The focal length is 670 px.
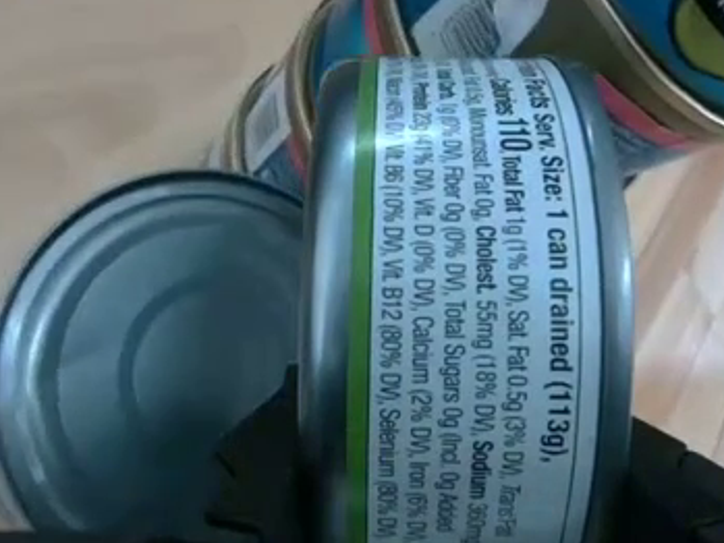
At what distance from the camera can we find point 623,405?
2.82 inches

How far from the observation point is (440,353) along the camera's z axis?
0.071 m

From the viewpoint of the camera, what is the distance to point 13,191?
20.4cm

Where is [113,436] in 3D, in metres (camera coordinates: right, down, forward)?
(-0.041, 0.027, 0.110)

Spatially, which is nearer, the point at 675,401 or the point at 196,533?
the point at 196,533

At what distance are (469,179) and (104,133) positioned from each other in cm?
18.0

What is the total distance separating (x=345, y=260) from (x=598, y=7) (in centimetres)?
6.4

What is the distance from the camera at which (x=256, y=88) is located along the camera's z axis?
19.4cm

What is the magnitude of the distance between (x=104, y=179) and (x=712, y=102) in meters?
0.178

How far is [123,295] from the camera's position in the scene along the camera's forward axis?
0.116 metres

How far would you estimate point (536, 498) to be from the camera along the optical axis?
2.84 inches

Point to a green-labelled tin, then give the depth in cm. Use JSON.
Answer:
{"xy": [467, 328], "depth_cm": 7.1}

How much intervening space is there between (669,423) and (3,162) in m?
0.392

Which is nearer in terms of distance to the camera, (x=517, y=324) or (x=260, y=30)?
(x=517, y=324)

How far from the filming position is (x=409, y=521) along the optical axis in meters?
0.073

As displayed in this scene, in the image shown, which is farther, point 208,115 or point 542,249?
point 208,115

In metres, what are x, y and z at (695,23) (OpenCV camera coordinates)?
(0.049, -0.037, 0.100)

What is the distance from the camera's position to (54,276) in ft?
0.364
